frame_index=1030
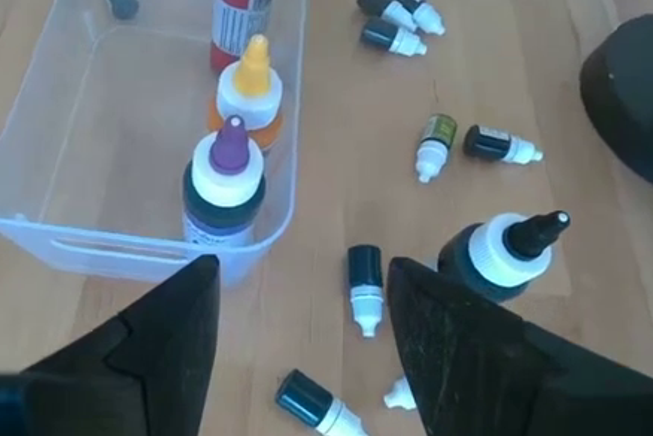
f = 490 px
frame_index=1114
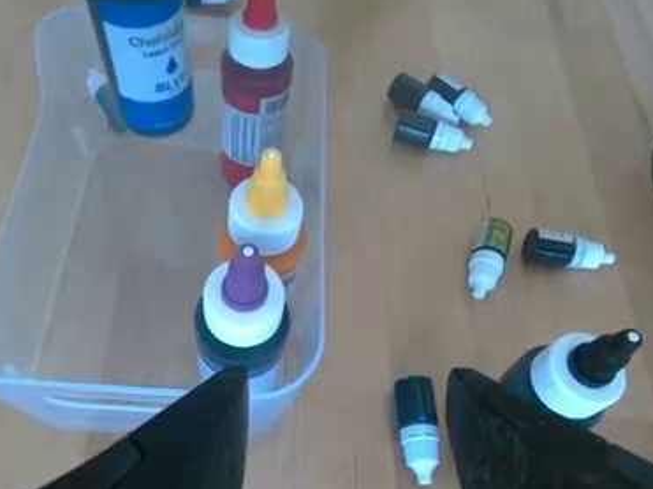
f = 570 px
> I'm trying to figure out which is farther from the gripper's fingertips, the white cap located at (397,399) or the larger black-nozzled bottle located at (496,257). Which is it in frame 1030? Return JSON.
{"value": "white cap"}
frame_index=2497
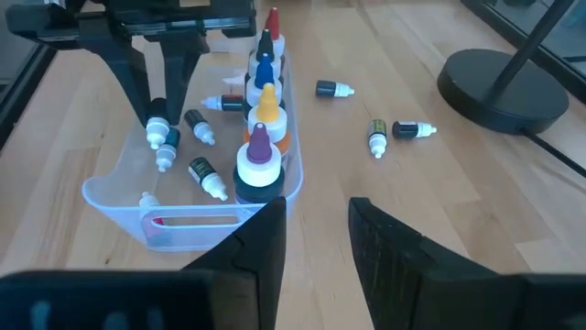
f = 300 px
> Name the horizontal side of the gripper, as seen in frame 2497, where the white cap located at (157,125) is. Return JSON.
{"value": "left"}
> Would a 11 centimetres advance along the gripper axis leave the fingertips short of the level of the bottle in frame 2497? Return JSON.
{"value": true}
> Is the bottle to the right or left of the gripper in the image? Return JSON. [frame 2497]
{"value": "left"}
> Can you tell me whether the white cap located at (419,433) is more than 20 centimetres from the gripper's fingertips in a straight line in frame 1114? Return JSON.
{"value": false}
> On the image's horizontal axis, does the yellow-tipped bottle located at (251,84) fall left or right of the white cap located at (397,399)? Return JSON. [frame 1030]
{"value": "left"}
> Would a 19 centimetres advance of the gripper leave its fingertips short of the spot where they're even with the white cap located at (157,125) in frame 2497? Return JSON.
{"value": false}
